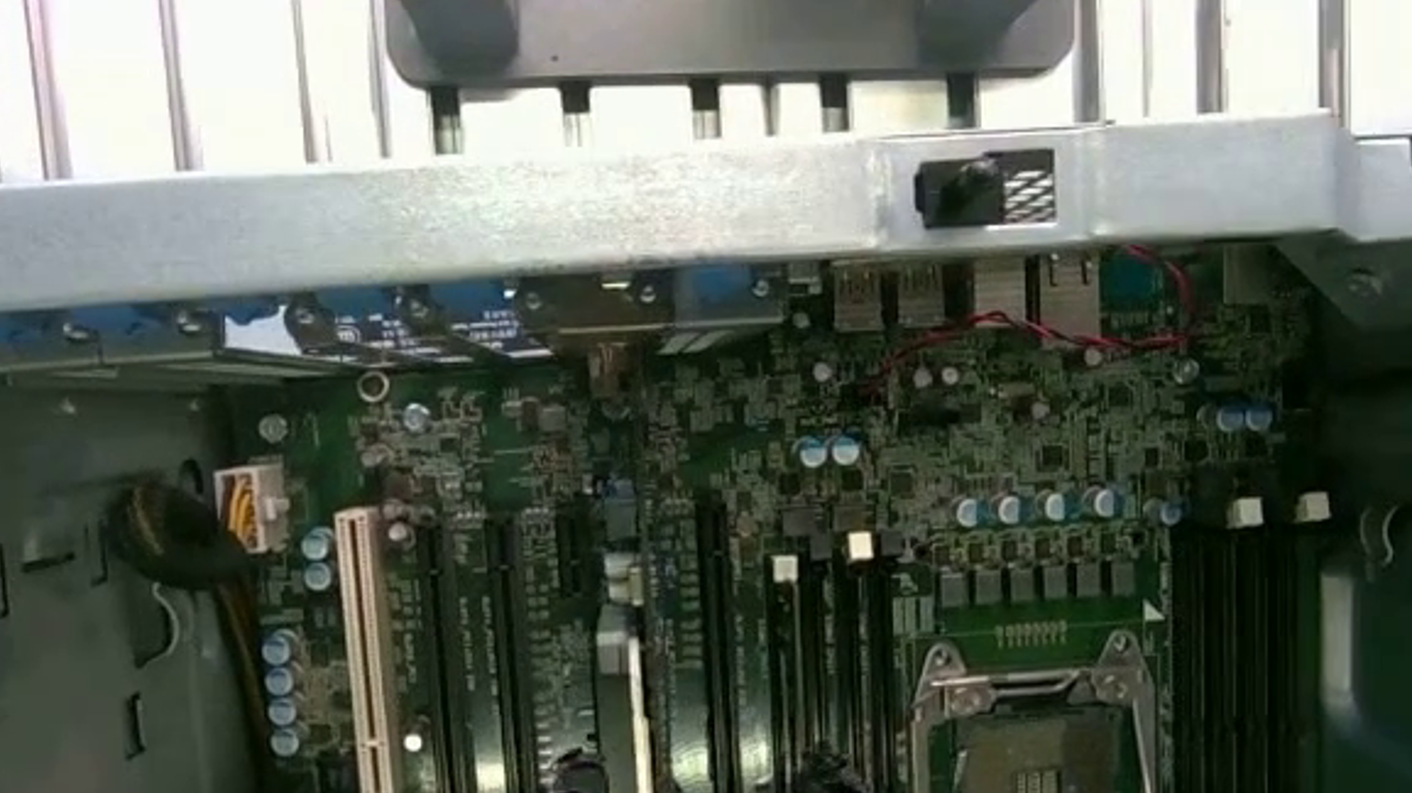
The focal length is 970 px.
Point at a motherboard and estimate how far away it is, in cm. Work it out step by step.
Position in the image: (847, 547)
Edge pixels: (271, 719), (1173, 615)
Span in the image = √((1173 - 271)² + (719 - 615)²) = 908 px
Real span ≈ 27.2 cm
Depth = focal length × real span / span in the image = 970 × 27.2 / 908 = 29.1 cm
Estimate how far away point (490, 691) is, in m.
0.29
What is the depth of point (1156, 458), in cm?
28.8
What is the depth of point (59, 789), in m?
0.20
